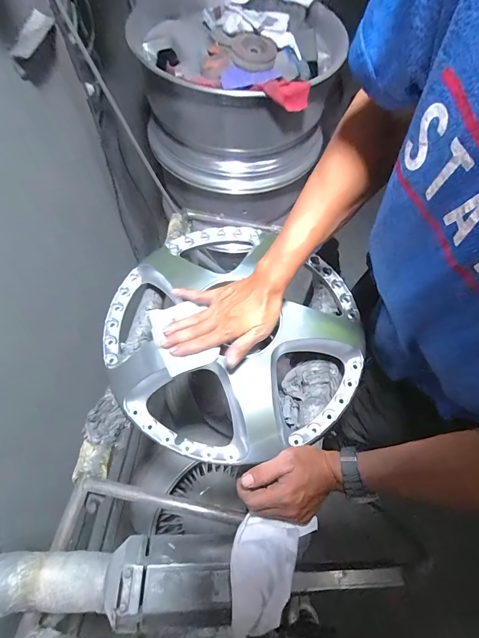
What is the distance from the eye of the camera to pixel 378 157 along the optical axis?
37.8 cm

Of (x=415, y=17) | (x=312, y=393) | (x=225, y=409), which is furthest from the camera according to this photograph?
(x=225, y=409)

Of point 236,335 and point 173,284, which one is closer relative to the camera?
point 236,335

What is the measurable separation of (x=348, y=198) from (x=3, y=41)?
1.788ft

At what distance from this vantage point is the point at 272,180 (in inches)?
31.87

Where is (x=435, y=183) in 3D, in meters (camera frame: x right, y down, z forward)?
(0.146, -0.097, 0.241)

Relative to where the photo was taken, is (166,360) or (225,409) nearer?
(166,360)

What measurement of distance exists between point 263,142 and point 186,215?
25.8cm

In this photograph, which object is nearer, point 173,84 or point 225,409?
point 173,84

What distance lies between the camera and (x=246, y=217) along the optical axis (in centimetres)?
90.8

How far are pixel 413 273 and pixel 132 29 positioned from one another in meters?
0.82

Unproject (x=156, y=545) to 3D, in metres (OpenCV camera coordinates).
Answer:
(-0.097, 0.268, 0.335)

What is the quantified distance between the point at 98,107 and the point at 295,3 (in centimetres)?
51.7

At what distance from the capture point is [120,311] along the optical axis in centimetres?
52.0

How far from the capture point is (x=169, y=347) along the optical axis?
43.3 centimetres

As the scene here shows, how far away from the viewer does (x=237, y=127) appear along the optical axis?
69.4cm

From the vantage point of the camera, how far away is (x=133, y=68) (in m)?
1.13

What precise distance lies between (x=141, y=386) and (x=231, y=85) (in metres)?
0.59

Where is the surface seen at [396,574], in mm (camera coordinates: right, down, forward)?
(193, 318, 348)

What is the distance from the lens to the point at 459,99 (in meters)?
0.21

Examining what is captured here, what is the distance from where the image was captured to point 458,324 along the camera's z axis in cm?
27.4

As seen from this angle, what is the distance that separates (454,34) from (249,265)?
1.162 feet

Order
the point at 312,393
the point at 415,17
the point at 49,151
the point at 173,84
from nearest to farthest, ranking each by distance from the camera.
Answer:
1. the point at 415,17
2. the point at 312,393
3. the point at 49,151
4. the point at 173,84
